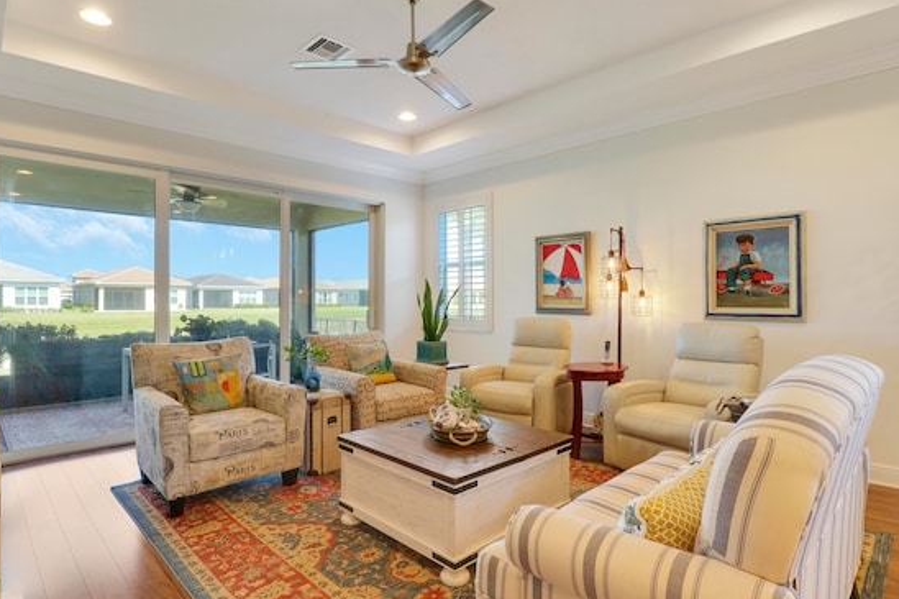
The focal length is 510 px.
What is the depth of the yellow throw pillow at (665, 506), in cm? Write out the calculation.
Opposite edges: (709, 449), (686, 551)
Real size ≈ 25.7 cm
Size in the image = sqrt((709 - 686)^2 + (551 - 449)^2) = 105 px
Distance from the camera = focal length * real size / size in the image = 510 * 25.7 / 105 = 124.8 cm
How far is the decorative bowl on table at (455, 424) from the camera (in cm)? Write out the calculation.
Opposite edges: (427, 417), (488, 435)
Real size ≈ 32.8 cm
Size in the image = sqrt((488 - 427)^2 + (435 - 417)^2) = 64 px
Distance from the camera = focal length * real size / size in the image = 510 * 32.8 / 64 = 261.4 cm
